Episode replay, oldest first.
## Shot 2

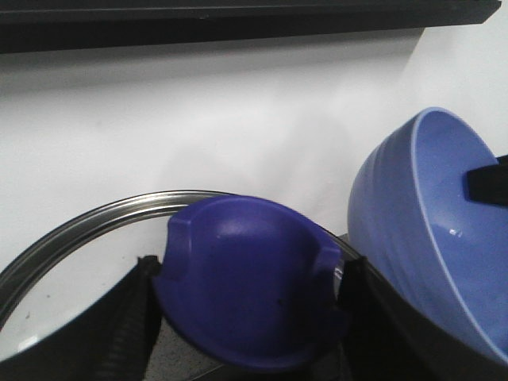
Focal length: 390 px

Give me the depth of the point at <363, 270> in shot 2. 9.9 centimetres
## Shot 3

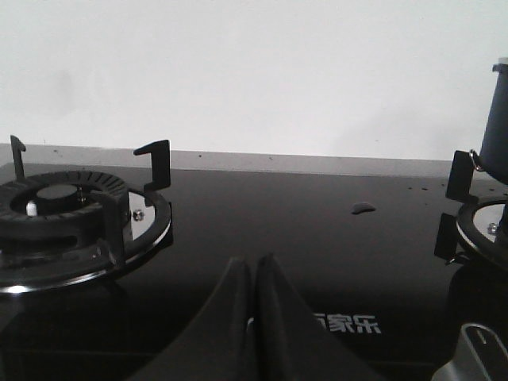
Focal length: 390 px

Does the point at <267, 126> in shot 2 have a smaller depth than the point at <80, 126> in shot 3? yes
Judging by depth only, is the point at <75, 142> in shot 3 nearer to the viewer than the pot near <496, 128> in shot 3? no
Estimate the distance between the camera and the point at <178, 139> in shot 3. 57.3 centimetres
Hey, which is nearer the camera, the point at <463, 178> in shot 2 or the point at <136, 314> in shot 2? the point at <136, 314> in shot 2
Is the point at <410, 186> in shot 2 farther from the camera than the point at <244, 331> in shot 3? yes
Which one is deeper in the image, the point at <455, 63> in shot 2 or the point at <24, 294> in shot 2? the point at <455, 63> in shot 2
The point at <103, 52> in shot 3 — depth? 53.2 centimetres
